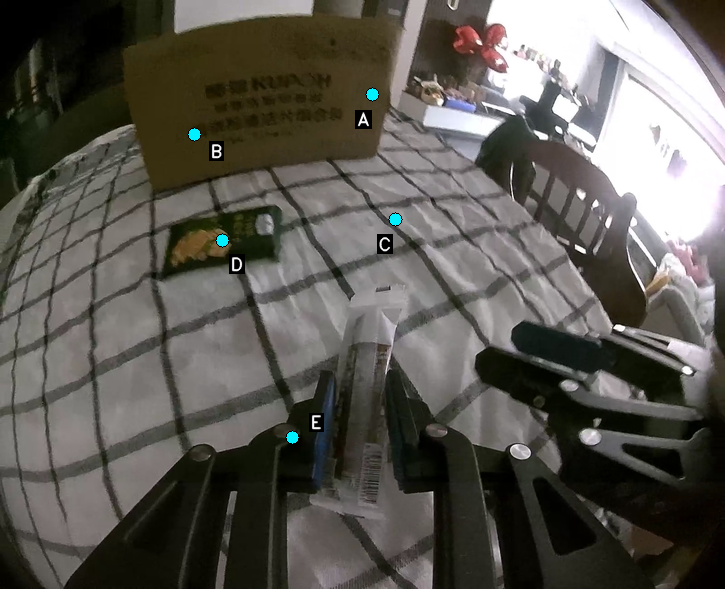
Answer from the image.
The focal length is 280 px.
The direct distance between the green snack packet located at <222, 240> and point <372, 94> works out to 181 mm.
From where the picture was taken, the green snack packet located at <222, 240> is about 161 mm away.
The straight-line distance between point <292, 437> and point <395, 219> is 181 mm.
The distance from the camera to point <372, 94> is 195 mm.
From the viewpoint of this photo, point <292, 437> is 74 mm away.
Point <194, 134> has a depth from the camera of 167 mm.
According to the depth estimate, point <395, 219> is 211 mm from the camera.
